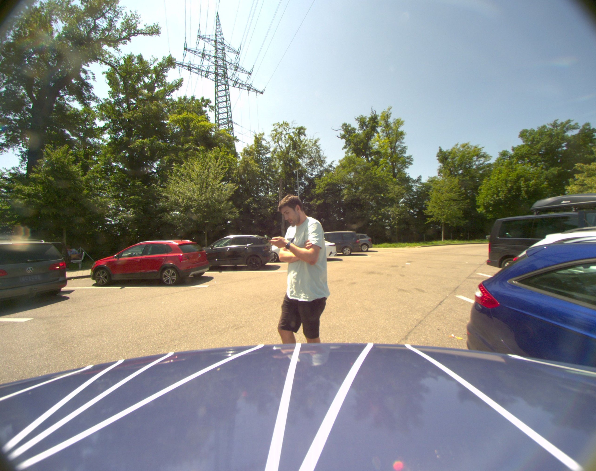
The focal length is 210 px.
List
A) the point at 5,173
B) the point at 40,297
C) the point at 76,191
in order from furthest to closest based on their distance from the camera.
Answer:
the point at 5,173 → the point at 76,191 → the point at 40,297

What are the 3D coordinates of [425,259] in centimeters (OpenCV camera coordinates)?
(745, 142, 1231)

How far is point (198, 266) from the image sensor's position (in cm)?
753

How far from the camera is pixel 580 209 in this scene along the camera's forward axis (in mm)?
5227

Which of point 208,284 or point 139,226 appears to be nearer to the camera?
point 208,284

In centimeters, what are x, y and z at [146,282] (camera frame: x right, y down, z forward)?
(-488, 150, 687)

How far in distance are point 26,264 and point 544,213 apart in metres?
14.0

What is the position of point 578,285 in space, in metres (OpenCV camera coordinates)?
(1.72, 0.31, 1.29)

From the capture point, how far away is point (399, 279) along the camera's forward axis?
733 cm

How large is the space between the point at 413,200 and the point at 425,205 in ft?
7.70

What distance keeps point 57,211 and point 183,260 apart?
419 inches

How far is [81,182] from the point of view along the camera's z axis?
13084 millimetres

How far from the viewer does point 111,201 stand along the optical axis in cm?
2215

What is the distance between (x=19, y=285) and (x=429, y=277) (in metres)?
11.6

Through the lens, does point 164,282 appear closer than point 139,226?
Yes

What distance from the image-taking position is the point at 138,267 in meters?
6.94

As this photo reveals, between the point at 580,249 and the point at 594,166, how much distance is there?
1912 cm

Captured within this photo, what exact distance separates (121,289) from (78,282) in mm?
3039

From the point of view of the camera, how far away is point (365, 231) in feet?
97.3

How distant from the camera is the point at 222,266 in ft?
31.4

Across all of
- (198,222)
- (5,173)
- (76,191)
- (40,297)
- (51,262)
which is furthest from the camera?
(5,173)

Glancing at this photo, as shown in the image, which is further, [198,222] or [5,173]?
[5,173]

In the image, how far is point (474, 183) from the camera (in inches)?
1517
